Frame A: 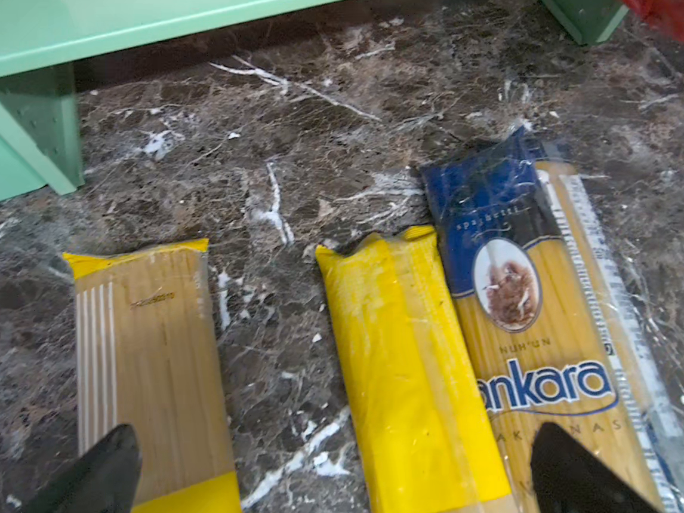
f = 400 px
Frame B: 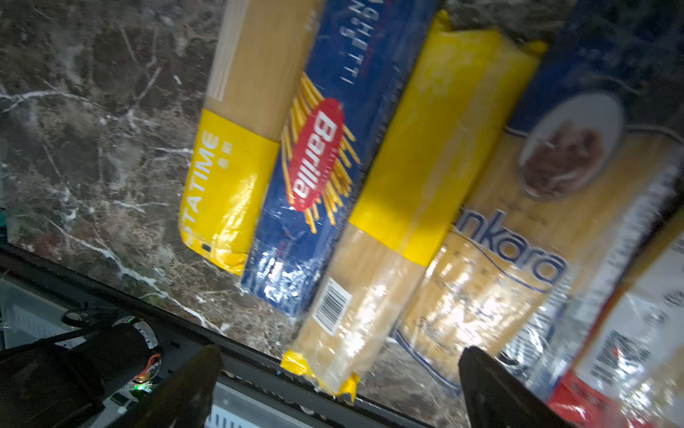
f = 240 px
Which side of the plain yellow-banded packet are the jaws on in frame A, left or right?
Left.
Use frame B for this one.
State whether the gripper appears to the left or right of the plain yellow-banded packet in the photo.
Left.
